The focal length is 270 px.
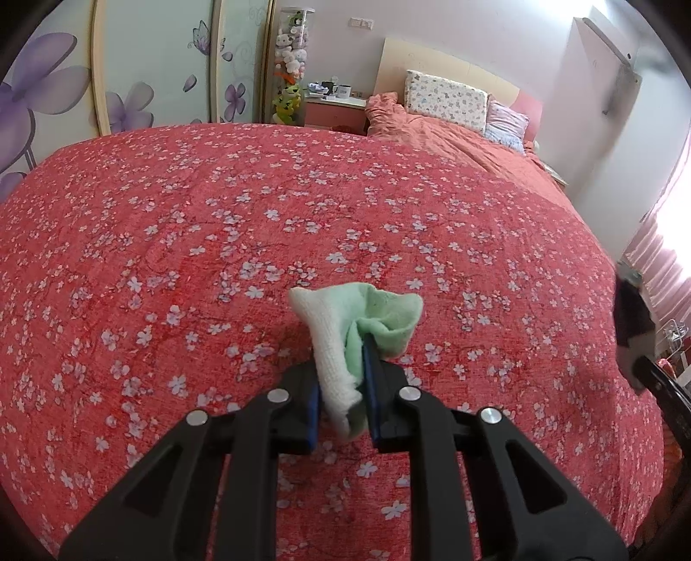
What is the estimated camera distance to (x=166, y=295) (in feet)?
0.417

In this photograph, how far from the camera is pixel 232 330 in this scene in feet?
0.408

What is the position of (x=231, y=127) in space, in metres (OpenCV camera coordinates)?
(-0.156, -0.214, 0.296)

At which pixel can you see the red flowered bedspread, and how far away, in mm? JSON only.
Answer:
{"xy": [172, 241], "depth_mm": 152}

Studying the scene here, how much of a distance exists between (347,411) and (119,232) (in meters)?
0.204

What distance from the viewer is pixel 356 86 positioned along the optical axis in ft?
5.260

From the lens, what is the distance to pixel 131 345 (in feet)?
0.339

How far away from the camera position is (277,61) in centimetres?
134.8

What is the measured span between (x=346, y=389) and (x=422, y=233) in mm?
151

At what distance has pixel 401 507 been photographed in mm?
83

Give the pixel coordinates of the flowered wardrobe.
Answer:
(129, 77)

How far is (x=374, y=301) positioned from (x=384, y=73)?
2022 mm

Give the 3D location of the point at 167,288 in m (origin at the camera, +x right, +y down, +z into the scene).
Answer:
(-0.103, 0.004, 0.130)

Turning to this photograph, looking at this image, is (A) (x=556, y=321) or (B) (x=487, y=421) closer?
(B) (x=487, y=421)

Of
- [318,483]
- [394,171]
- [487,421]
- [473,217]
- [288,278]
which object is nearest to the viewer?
[487,421]

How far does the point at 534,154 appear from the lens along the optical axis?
164.3cm

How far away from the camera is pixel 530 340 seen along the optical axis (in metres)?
0.155

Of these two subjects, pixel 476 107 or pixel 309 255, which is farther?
pixel 476 107

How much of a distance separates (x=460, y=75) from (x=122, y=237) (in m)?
2.203
